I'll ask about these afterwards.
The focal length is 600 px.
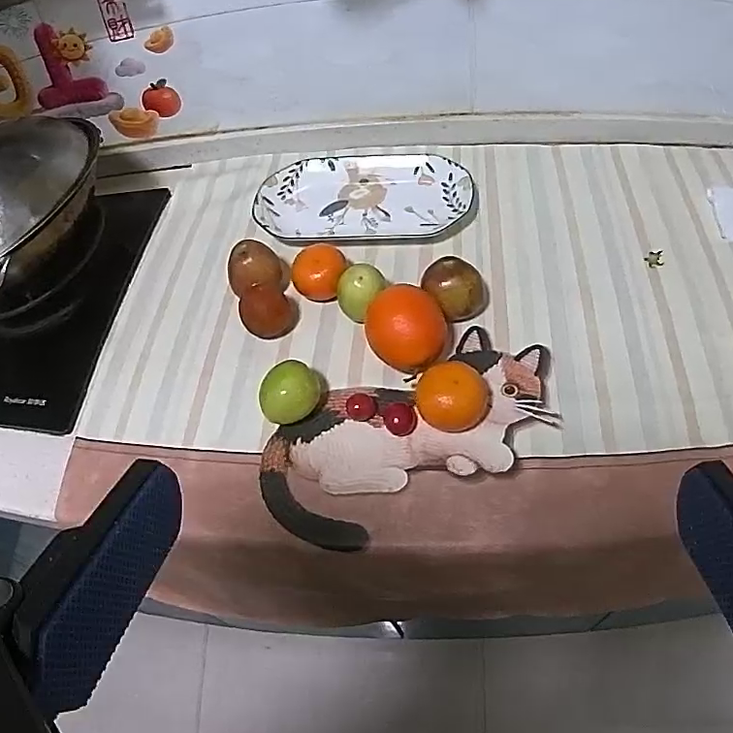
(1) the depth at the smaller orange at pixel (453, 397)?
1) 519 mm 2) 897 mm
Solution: 1)
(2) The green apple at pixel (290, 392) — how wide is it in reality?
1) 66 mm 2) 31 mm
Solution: 1)
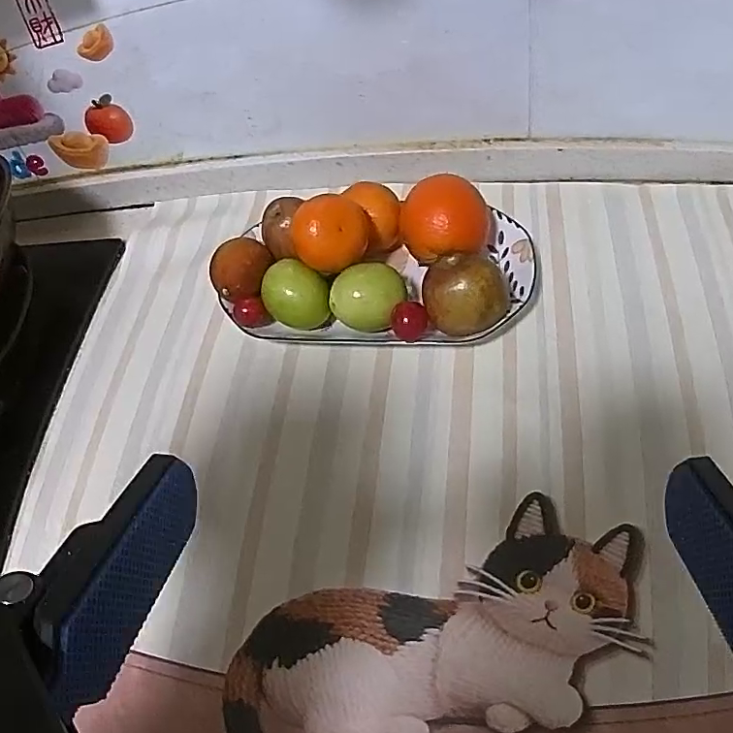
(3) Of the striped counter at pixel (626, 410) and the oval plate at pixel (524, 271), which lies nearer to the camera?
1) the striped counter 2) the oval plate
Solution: 1)
